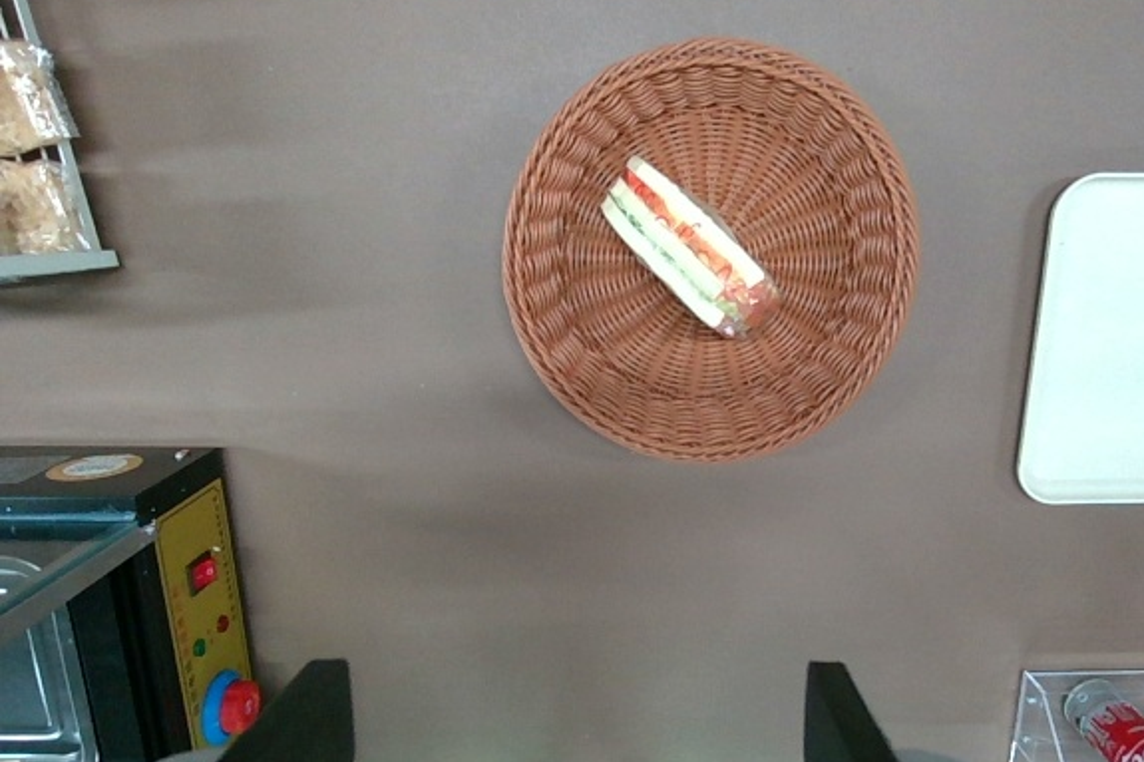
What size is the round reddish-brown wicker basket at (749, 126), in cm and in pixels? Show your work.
Real span ≈ 29.2 cm
Edges: (643, 452), (777, 50)
Apparent span = √((777 - 643)² + (452 - 50)²) = 424 px
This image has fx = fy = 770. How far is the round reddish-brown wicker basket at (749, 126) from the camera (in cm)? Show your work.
Depth = focal length · real span / apparent span = 770 · 29.2 / 424 = 53.0 cm
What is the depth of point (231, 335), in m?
0.611
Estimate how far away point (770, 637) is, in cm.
68.8
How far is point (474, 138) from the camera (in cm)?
57.3
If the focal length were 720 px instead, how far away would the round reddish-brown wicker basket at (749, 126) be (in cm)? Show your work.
Depth = focal length · real span / apparent span = 720 · 29.2 / 424 = 49.6 cm
